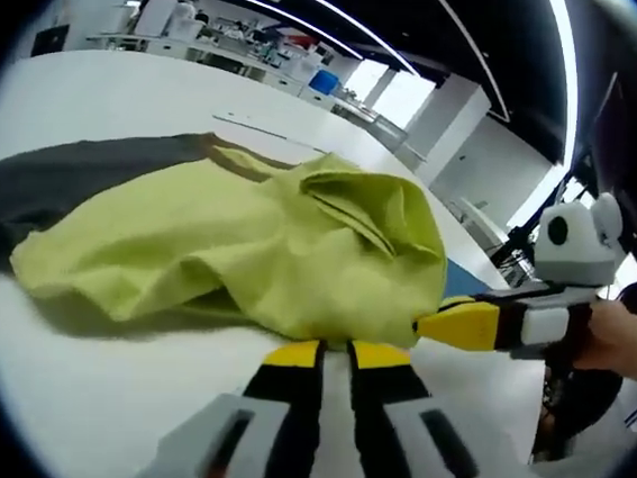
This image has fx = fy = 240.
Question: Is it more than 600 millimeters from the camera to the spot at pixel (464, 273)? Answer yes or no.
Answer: no

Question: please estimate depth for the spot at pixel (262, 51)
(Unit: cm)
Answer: 427.0 centimeters

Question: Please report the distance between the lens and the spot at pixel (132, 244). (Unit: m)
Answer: 0.095 meters

